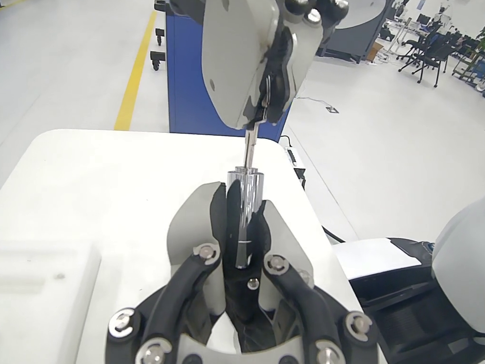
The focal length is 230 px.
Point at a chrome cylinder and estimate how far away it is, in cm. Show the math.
Position in the image: (249, 179)
Edges: (245, 167), (245, 267)
Size in the image = 267 - 167 = 100 px
True size ≈ 5.2 cm
Distance = focal length * true size / size in the image = 230 * 5.2 / 100 = 12.0 cm
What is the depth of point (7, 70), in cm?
187.2
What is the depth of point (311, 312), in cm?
7.0
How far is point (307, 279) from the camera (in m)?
0.083
